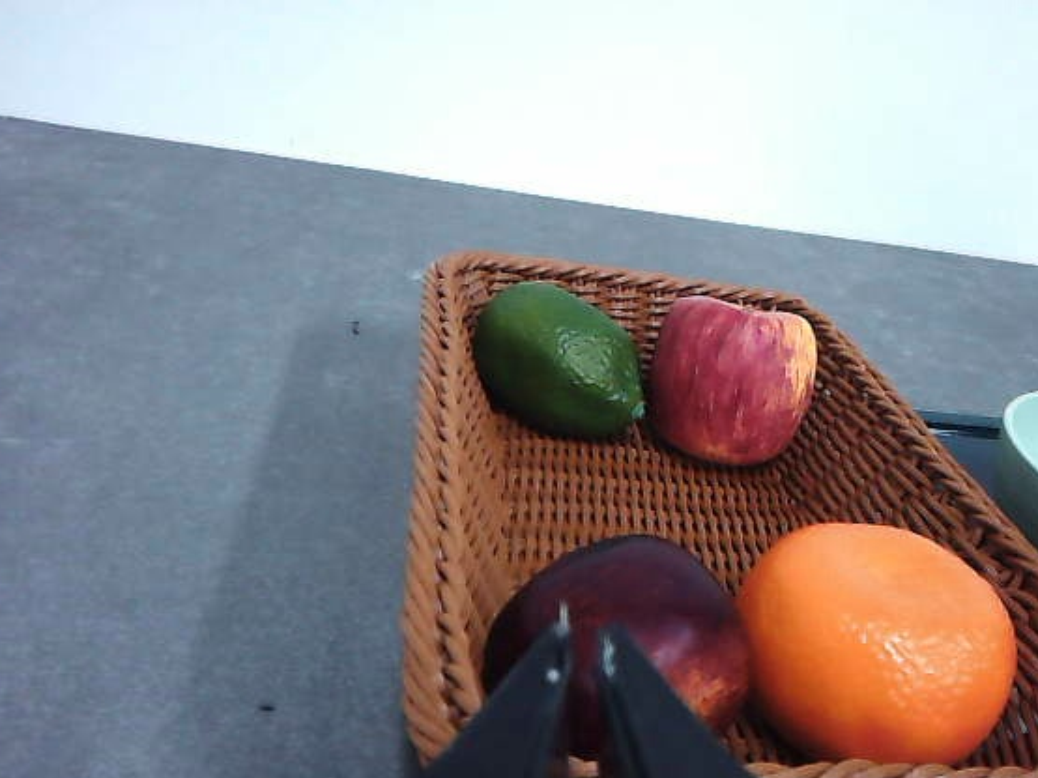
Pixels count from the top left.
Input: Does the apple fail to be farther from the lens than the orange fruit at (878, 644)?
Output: no
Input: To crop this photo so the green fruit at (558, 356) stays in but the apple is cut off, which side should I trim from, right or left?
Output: right
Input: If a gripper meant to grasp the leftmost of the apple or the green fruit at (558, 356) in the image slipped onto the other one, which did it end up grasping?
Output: the apple
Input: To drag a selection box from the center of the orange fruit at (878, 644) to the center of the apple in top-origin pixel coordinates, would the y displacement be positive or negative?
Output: negative
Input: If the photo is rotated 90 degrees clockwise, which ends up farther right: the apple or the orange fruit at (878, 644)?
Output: the apple
